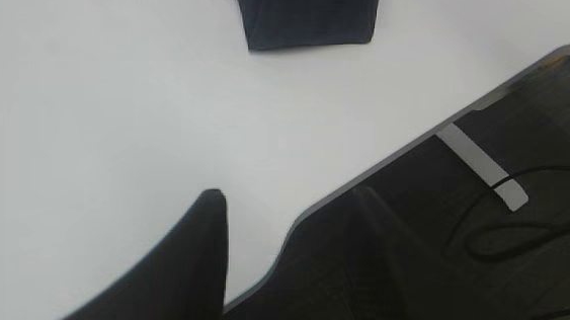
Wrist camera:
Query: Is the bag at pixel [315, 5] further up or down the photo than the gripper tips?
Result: The bag at pixel [315, 5] is further up in the photo.
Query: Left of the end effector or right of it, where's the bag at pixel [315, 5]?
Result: Confirmed: right.
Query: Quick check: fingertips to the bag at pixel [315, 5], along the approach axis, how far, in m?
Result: Around 0.315 metres forward.
